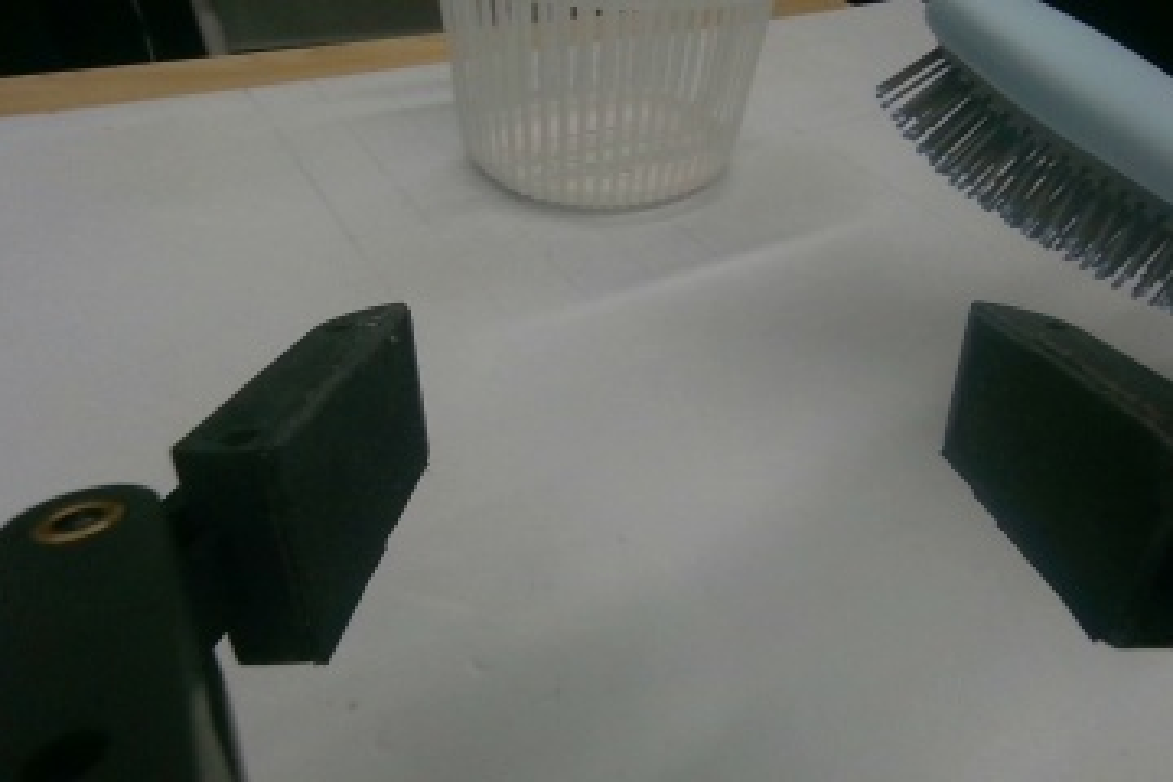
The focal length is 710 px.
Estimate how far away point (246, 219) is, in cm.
27.0
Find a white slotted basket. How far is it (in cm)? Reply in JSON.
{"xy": [601, 83], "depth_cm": 25.8}
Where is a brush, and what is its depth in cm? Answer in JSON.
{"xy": [1060, 131], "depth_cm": 15.6}
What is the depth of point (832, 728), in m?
0.158
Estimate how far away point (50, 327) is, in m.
0.218
